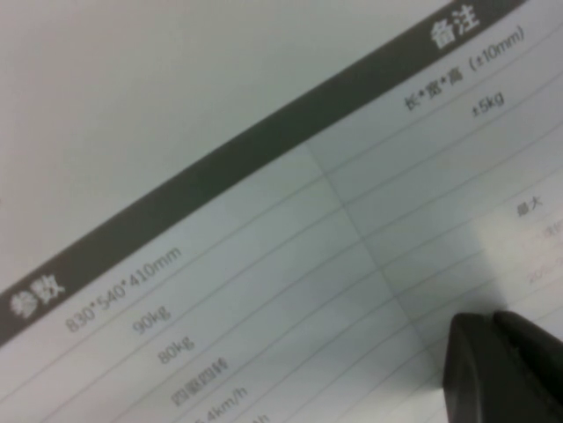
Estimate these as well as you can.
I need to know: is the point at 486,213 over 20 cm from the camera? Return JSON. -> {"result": false}
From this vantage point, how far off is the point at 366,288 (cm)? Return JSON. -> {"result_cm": 11.8}
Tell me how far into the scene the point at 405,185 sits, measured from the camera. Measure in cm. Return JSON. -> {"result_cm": 11.5}
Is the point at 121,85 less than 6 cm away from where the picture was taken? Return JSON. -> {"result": false}
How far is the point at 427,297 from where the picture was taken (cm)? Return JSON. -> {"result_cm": 11.9}
